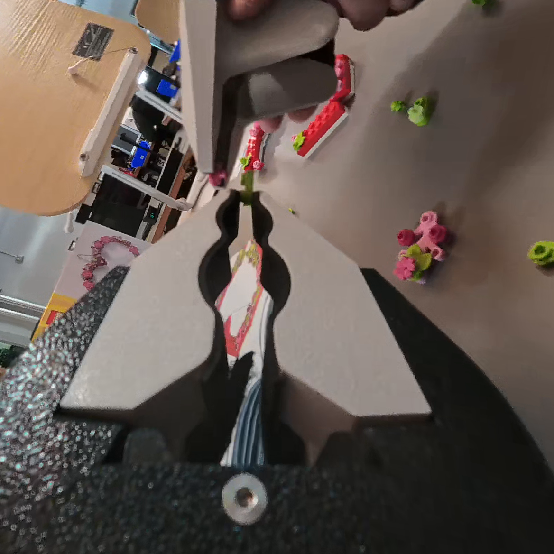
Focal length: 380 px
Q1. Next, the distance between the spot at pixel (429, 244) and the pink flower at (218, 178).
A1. The distance of the spot at pixel (429, 244) from the pink flower at (218, 178) is about 9.0 cm.

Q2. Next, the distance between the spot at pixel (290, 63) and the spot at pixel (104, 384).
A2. The distance of the spot at pixel (290, 63) from the spot at pixel (104, 384) is about 16.0 cm.

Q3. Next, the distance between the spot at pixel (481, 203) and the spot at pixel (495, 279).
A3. The distance of the spot at pixel (481, 203) from the spot at pixel (495, 279) is about 3.2 cm.

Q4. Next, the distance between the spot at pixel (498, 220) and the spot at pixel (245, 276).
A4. The distance of the spot at pixel (498, 220) from the spot at pixel (245, 276) is about 19.9 cm.

